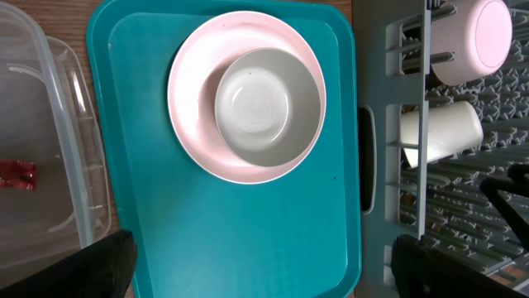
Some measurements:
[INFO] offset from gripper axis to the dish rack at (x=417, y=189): 180 millimetres right, then 109 millimetres down.
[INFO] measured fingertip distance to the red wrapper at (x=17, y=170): 238 millimetres.
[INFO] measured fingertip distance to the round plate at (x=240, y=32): 257 millimetres.
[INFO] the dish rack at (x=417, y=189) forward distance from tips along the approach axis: 192 millimetres.
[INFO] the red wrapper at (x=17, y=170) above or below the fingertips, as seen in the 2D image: Above.
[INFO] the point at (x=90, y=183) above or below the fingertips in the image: Above.
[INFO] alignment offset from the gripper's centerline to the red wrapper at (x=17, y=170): 203 millimetres left, then 39 millimetres down.
